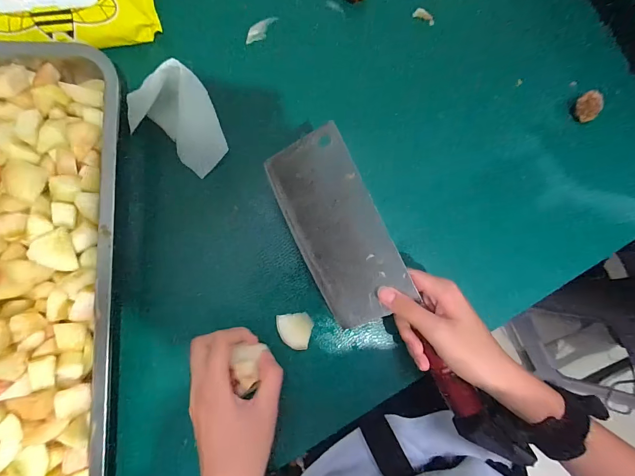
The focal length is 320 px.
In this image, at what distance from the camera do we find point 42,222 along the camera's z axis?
27.7cm

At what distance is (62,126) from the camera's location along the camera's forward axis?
28.6 cm

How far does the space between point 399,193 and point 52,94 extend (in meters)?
0.398

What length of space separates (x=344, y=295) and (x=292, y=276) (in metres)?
0.066

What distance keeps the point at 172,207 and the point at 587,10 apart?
50.0 centimetres

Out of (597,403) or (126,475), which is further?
(126,475)

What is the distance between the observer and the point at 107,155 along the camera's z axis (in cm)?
29.1

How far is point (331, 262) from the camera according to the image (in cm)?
30.4

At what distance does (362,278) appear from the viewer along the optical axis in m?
0.300

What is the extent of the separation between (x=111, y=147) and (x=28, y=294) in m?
0.144

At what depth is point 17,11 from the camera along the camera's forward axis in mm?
303

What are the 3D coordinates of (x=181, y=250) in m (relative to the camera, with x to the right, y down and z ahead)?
(-0.146, 0.013, 0.348)

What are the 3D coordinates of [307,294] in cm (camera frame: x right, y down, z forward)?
(-1.1, 6.0, 34.1)

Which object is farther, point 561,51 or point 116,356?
point 561,51

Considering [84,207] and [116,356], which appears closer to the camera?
[84,207]

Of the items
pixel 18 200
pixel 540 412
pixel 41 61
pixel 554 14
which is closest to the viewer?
pixel 540 412

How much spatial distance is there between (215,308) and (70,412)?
0.143 meters

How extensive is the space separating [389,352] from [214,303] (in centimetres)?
19.5

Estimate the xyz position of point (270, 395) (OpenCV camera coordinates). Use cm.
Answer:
(-3.9, 12.9, 26.6)

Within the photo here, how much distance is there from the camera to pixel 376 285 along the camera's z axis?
296 mm

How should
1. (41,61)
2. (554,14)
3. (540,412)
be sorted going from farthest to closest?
(554,14)
(41,61)
(540,412)

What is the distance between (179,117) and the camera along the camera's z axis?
1.049ft

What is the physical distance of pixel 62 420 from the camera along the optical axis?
0.260m
